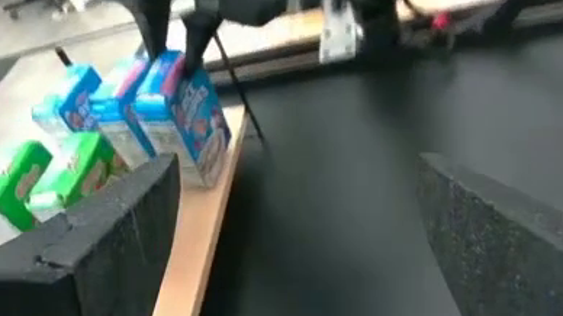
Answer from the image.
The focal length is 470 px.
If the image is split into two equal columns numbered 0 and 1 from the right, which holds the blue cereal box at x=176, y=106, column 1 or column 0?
column 1

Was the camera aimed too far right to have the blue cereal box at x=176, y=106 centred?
yes

